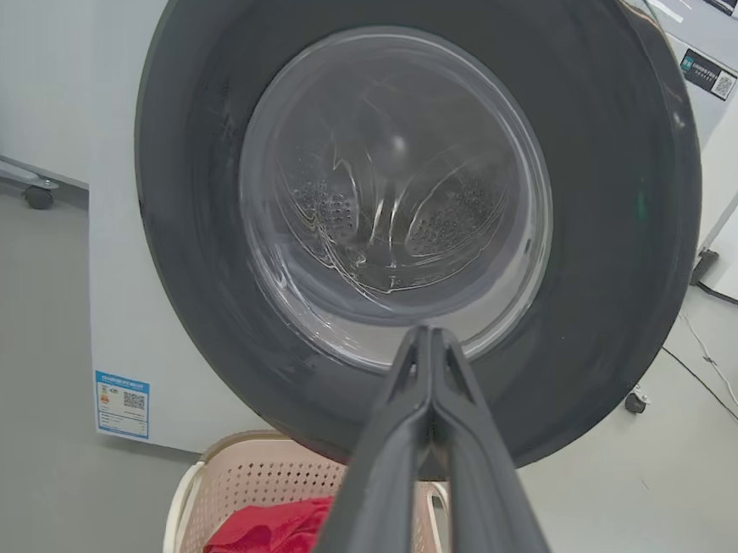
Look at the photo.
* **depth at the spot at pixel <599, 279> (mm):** 277
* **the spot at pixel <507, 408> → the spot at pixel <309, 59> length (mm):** 347
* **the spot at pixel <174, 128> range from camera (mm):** 403
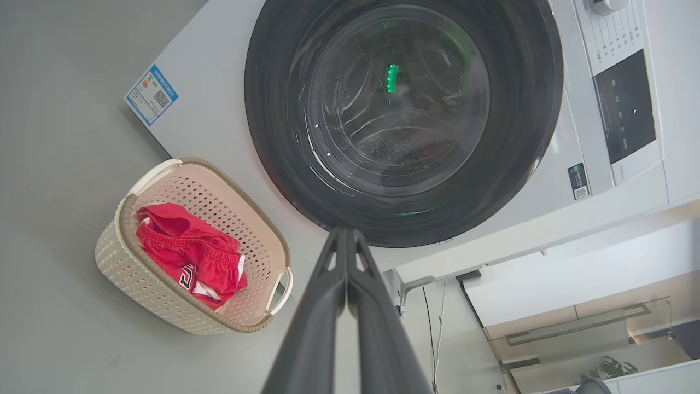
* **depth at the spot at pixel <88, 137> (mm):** 384
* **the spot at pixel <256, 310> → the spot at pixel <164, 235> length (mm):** 194
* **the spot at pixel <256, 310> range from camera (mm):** 464
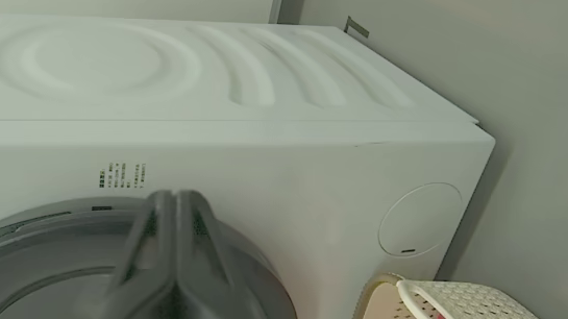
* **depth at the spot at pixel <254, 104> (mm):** 585
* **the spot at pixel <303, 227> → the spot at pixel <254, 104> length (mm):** 147
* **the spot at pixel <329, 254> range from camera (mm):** 585
